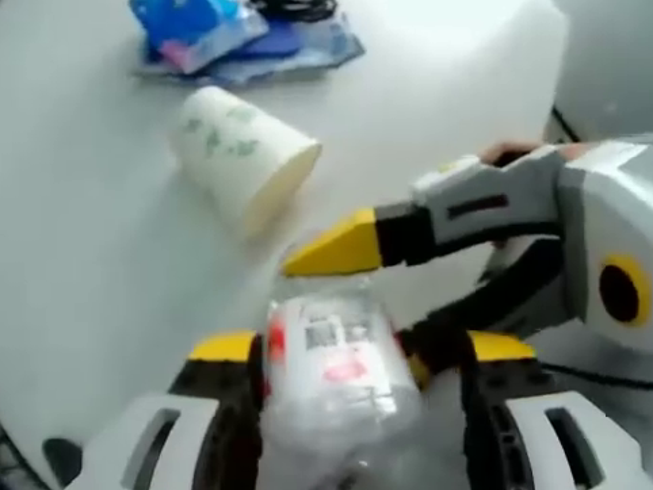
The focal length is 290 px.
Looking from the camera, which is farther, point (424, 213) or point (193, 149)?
point (193, 149)

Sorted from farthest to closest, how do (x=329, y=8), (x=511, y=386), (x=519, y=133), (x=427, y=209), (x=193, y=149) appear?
(x=519, y=133) → (x=329, y=8) → (x=193, y=149) → (x=427, y=209) → (x=511, y=386)

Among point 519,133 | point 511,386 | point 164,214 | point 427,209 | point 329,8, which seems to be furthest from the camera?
point 519,133

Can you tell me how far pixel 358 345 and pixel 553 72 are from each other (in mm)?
707

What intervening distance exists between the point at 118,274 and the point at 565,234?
25.7cm

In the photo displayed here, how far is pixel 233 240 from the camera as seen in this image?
0.618 feet

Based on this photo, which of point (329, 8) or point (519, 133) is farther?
point (519, 133)

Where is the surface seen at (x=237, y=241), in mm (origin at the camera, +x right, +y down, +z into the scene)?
(-60, -1, 189)

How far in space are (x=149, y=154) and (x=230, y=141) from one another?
0.095m

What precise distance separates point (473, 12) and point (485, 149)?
0.361 meters

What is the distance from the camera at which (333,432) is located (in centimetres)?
7.1

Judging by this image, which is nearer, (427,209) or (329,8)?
(427,209)

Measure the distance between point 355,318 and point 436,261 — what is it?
0.142 metres

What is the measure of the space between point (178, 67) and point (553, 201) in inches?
10.43

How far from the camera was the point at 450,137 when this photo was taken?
0.839 ft

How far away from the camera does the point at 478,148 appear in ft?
0.865

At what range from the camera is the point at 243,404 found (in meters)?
0.073

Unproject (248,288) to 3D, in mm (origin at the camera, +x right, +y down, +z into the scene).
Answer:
(-52, 30, 185)

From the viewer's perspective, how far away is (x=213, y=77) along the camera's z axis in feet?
0.646

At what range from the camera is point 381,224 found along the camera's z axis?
0.361 ft

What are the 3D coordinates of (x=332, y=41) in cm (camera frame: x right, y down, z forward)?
(0.1, -19.3, 22.5)

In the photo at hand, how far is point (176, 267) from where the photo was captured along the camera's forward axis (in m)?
0.175

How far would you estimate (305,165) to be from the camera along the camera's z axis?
0.562 feet
